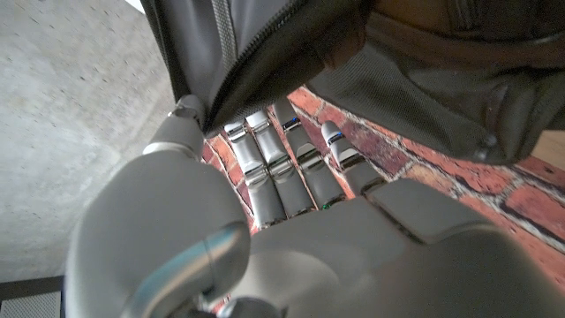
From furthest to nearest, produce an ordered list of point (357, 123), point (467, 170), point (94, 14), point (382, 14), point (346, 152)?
point (94, 14), point (357, 123), point (467, 170), point (382, 14), point (346, 152)

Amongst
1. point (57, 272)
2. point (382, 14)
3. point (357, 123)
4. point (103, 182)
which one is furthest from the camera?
point (57, 272)

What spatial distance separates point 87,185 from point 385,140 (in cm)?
117.2

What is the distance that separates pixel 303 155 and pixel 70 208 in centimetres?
121.4

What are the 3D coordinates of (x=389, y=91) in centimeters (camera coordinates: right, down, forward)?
(13.4, -8.0, 23.5)

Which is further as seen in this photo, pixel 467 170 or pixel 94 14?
pixel 94 14

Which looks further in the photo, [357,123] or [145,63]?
[145,63]

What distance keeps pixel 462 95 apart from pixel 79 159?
1146 millimetres

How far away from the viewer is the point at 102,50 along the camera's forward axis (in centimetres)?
66.4

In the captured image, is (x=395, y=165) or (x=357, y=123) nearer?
(x=395, y=165)

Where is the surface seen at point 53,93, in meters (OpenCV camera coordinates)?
(-0.746, -0.216, 0.653)

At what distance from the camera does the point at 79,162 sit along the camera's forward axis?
0.80m

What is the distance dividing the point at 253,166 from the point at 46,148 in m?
1.03

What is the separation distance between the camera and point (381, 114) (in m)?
0.25

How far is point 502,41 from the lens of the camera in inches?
5.13

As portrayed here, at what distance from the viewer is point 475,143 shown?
0.19 metres

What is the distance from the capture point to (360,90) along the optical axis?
0.26 meters

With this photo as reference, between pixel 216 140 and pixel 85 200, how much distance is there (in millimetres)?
644

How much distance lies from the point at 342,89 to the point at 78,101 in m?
0.91

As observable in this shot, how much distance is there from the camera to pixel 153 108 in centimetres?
84.0

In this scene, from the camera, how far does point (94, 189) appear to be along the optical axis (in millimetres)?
885

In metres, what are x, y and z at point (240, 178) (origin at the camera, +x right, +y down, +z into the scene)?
(-0.139, 0.050, 0.727)

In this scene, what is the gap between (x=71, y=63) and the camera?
639 millimetres
